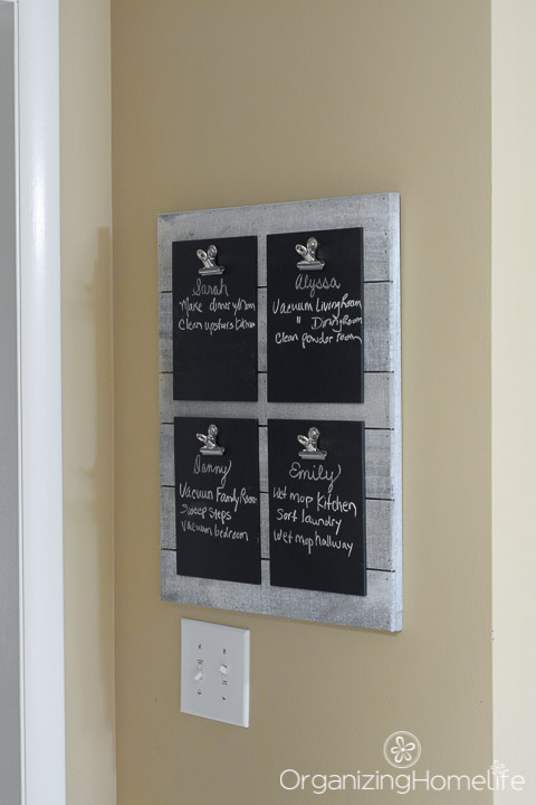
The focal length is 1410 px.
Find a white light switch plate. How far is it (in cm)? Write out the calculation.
Position in the image: (214, 672)
Opposite edges: (203, 621), (227, 722)
Size in pixels = sqrt((227 - 203)^2 + (722 - 621)^2) = 104 px
Physical size: about 12.8 cm
Depth = focal length * physical size / size in pixels = 1410 * 12.8 / 104 = 173.5 cm
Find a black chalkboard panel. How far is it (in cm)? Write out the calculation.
Position in the image: (317, 507)
Opposite edges: (313, 422), (322, 589)
Size in pixels = sqrt((322 - 313)^2 + (589 - 422)^2) = 167 px
Physical size: about 19.3 cm
Depth = focal length * physical size / size in pixels = 1410 * 19.3 / 167 = 163.0 cm
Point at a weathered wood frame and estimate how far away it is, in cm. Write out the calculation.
Position in the image: (366, 412)
Opposite edges: (299, 204), (306, 619)
Size in pixels = sqrt((306 - 299)^2 + (619 - 204)^2) = 415 px
Physical size: about 47.0 cm
Depth = focal length * physical size / size in pixels = 1410 * 47.0 / 415 = 159.7 cm
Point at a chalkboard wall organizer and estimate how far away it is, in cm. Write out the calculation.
Position in the image: (286, 405)
Opposite edges: (276, 204), (296, 616)
Size in pixels = sqrt((296 - 276)^2 + (616 - 204)^2) = 412 px
Physical size: about 48.1 cm
Depth = focal length * physical size / size in pixels = 1410 * 48.1 / 412 = 164.6 cm
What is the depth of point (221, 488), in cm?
170.2
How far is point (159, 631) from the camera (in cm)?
179.0
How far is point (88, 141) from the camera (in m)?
1.800
